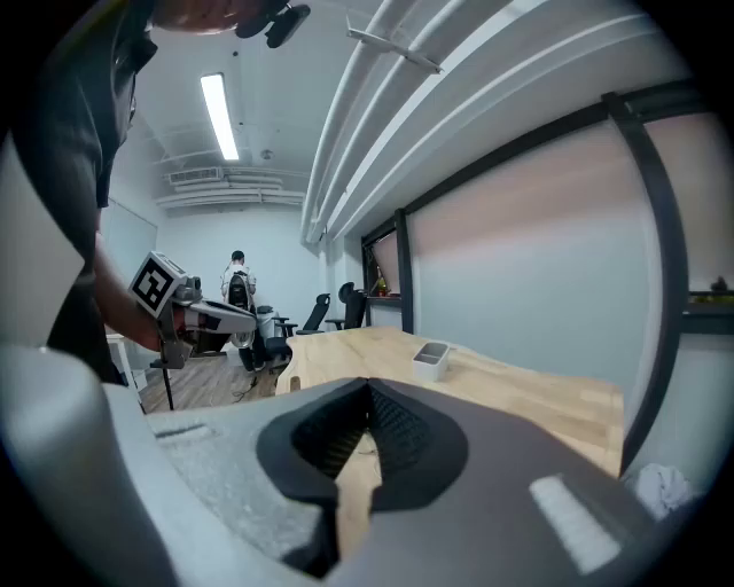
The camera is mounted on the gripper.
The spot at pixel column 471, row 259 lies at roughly 1.07 metres from the camera.
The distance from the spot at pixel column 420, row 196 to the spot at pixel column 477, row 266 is 0.81 metres.
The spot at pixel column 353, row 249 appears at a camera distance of 2.57 metres.
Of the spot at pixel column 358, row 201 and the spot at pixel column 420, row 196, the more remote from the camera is the spot at pixel column 358, row 201.
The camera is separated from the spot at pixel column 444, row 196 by 1.21 metres.
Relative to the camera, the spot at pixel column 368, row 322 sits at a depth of 2.67 metres.
